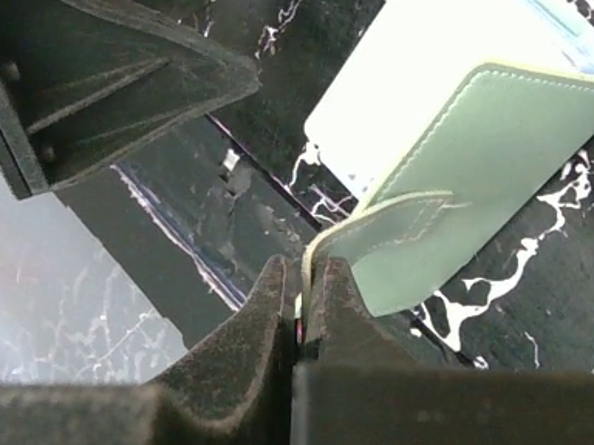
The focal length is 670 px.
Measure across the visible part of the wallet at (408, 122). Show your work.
Real span ≈ 8.4 cm
Opposite edges: (345, 65), (511, 216)
Apparent span = √((511 − 345)² + (216 − 65)²) = 224 px
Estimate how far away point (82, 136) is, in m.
0.212
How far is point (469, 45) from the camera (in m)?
0.222
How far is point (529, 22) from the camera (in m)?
0.208
